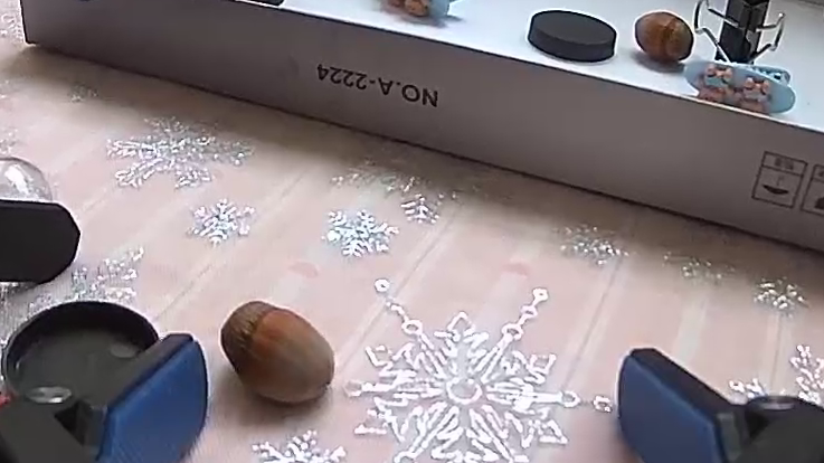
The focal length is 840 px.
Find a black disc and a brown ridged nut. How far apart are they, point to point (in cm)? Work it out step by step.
Black disc: at (556, 30), depth ≈ 30.6 cm
Brown ridged nut: at (283, 359), depth ≈ 15.4 cm
Gap in the image plane ≈ 11.5 cm
Depth gap = 30.6 − 15.4 = 15.2 cm
Straight-line distance = √(gap in the image plane² + depth gap²) = √(11.5² + 15.2²) = 19.1 cm
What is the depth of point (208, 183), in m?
0.222
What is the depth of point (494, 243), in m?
0.208
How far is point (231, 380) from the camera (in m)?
0.163
